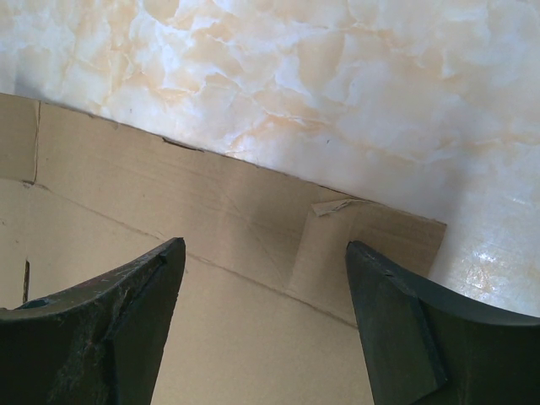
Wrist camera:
The distance from the fingertips to the cardboard at column 265, row 333 is 0.058 m.
